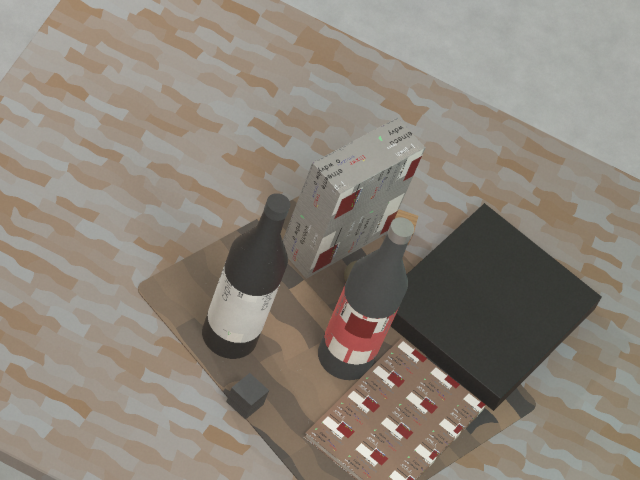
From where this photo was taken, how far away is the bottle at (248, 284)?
About 3.08 m
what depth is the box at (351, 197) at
About 3.20 m
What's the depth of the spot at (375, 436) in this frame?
About 3.18 m
